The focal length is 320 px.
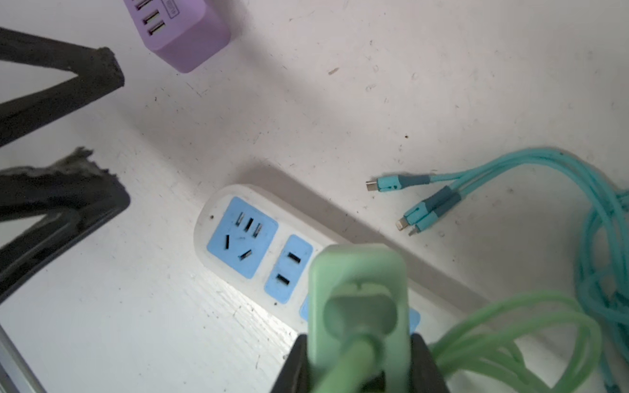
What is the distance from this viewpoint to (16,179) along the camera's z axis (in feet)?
0.321

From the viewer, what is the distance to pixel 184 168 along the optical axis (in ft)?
0.805

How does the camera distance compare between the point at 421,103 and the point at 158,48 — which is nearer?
the point at 421,103

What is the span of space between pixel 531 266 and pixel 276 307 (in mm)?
149

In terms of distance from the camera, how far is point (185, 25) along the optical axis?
0.218 m

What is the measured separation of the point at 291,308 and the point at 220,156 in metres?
0.113

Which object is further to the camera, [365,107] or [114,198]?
[365,107]

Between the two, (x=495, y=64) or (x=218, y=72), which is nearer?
(x=495, y=64)

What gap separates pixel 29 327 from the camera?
10.57 inches

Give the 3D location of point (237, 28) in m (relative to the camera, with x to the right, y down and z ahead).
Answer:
(-0.057, -0.119, 0.243)

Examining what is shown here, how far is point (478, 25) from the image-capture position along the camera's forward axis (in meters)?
0.193

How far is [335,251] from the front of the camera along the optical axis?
8.5 centimetres

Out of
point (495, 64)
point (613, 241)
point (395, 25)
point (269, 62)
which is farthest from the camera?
point (269, 62)

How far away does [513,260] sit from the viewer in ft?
0.591

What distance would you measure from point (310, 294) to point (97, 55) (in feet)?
0.432

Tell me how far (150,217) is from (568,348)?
0.909 ft

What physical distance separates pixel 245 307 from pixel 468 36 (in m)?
0.223

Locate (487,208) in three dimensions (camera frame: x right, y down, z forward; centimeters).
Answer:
(10.6, 0.7, 18.6)

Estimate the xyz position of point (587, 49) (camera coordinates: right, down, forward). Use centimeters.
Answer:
(17.2, -8.6, 17.4)

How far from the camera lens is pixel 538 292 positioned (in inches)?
6.81

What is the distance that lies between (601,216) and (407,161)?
0.110 meters

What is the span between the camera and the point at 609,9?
17.1 cm

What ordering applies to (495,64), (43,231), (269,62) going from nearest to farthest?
(43,231), (495,64), (269,62)
